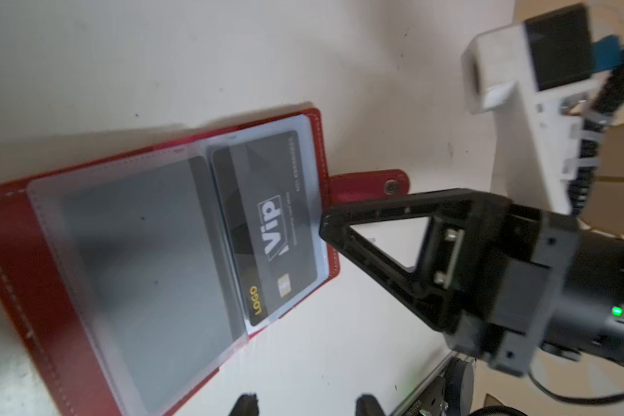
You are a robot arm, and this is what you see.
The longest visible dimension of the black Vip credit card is 9 centimeters.
